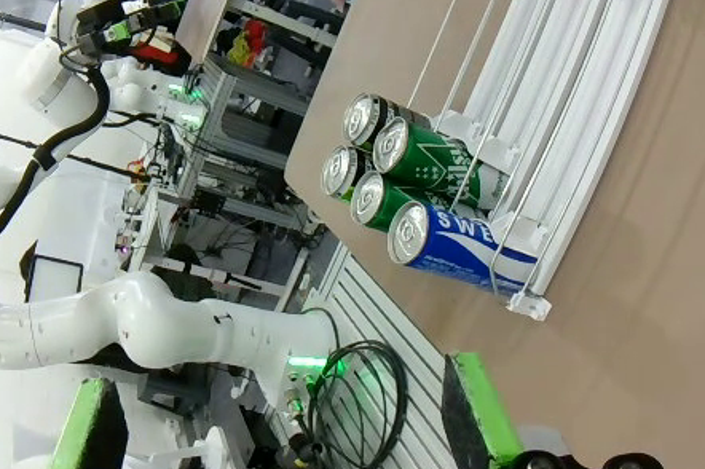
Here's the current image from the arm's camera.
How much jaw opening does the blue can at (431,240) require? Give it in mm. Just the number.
49
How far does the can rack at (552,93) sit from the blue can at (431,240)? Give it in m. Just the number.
0.22
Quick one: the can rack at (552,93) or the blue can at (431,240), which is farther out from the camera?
can rack
